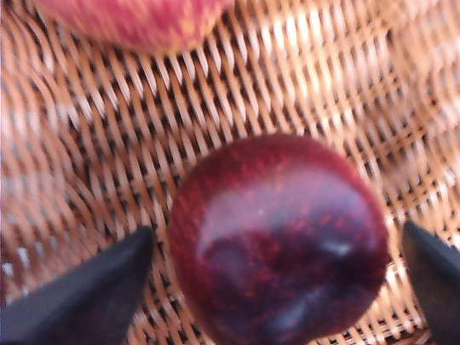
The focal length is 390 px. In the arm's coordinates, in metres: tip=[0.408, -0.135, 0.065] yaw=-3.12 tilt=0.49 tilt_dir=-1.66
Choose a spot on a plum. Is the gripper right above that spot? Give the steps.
Plum: at (279, 238)
Going straight down, the gripper lands at: (282, 234)
Error right in the image ≈ -0.002 m
Error up in the image ≈ 0.002 m
Image right, in the arm's axes = (cos(yaw), sin(yaw)) = (cos(-3.12), sin(-3.12)) = (-1.000, -0.022)
Image up, in the arm's axes = (-sin(yaw), cos(yaw)) = (0.022, -1.000)
Move = error right × image right + error up × image up = -0.002 × (-1.000, -0.022) + 0.002 × (0.022, -1.000) = (0.002, -0.002) m
New position = tip + move = (0.408, -0.135) + (0.002, -0.002) = (0.410, -0.137) m
Length of the move = √(0.002² + (-0.002)²) = 0.003 m
Lined up (within 0.02 m)? 0.003 < 0.02, so yes
